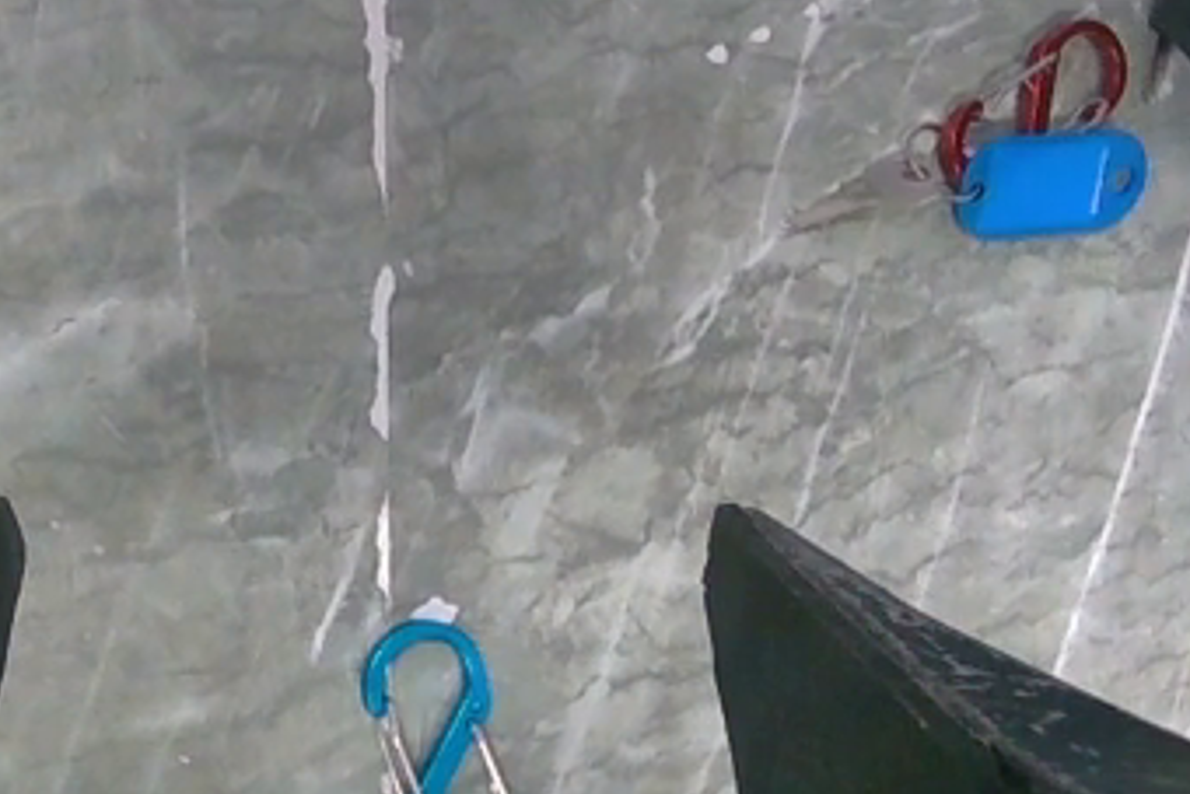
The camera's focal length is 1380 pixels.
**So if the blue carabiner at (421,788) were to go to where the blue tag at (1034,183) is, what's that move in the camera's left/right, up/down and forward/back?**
right 126 mm, then up 112 mm, then forward 37 mm

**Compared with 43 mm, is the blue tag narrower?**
yes

